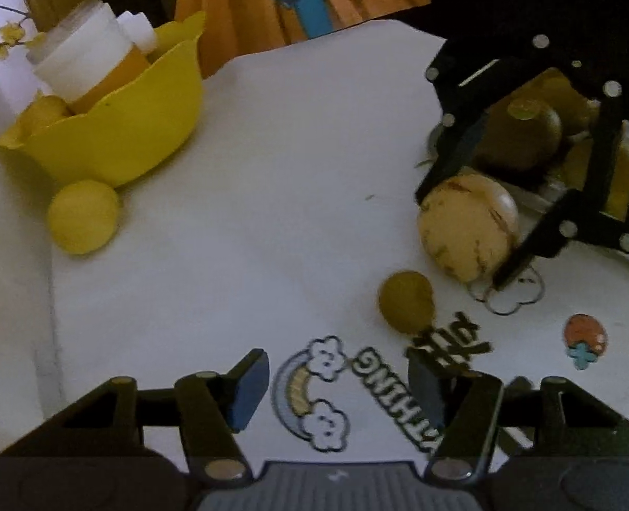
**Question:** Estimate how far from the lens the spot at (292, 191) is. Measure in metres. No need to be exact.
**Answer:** 0.27 metres

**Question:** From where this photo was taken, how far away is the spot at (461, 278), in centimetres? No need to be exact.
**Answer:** 18 centimetres

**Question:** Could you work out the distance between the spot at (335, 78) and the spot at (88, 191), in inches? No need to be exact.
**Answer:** 10 inches

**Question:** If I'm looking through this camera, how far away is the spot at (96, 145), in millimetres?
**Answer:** 255 millimetres

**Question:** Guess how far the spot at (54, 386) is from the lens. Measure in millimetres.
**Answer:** 192 millimetres

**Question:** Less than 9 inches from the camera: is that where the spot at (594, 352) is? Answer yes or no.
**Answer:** yes

